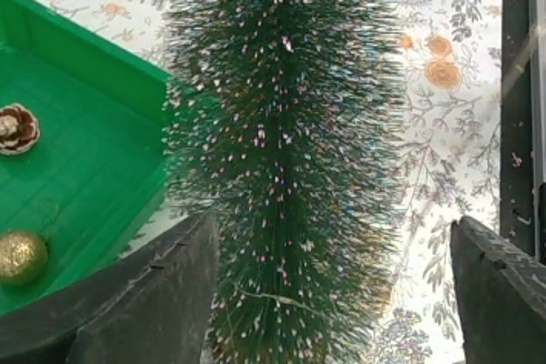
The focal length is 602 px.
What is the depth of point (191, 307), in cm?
12.4
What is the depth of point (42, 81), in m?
0.523
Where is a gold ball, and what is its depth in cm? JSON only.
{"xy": [19, 257], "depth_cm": 40.2}
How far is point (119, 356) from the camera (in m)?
0.085
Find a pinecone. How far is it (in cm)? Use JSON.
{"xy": [11, 127], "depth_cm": 45.6}
